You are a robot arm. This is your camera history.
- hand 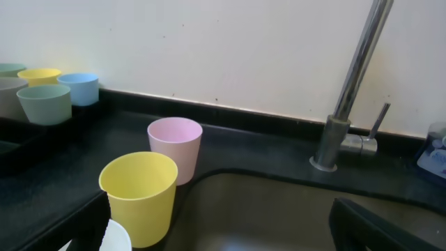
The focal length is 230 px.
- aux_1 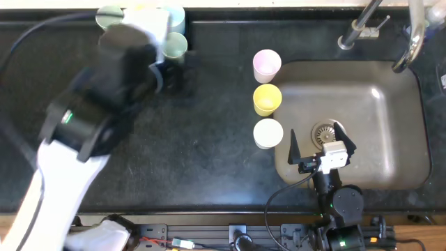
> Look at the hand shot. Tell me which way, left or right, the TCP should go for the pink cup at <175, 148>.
Left, I think.
